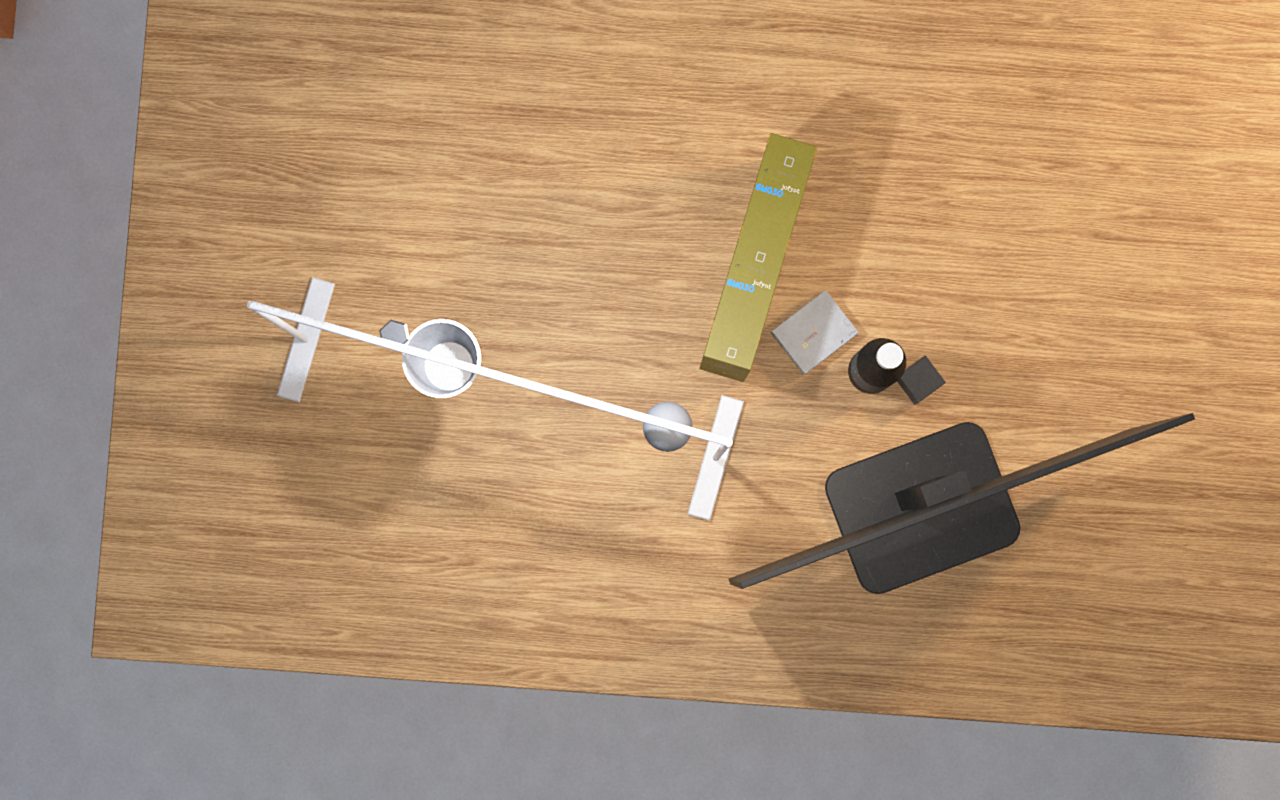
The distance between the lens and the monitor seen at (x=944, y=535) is 10 feet.
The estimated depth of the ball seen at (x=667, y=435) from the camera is 8 feet.
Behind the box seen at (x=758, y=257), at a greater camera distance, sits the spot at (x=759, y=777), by 3 feet.
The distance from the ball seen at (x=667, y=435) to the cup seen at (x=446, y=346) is 1 foot.
